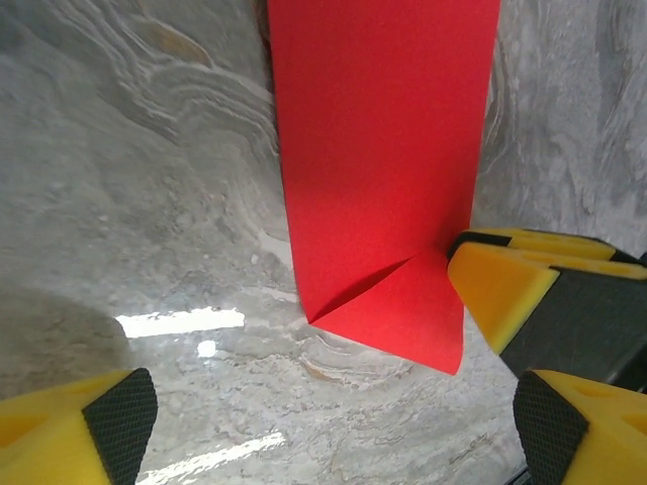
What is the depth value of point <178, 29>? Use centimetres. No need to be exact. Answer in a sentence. The z-distance from the camera to point <178, 29> is 8 centimetres.
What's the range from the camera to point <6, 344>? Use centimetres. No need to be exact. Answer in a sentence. Point <6, 344> appears at a camera distance of 8 centimetres.
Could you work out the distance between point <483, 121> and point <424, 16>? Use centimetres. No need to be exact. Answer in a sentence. From point <483, 121> to point <424, 16> it is 6 centimetres.
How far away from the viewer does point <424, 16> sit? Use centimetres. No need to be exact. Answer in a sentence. Point <424, 16> has a depth from the camera of 13 centimetres.
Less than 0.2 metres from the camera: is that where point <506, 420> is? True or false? False.
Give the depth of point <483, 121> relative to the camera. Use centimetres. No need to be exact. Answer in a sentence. Point <483, 121> lies at roughly 17 centimetres from the camera.
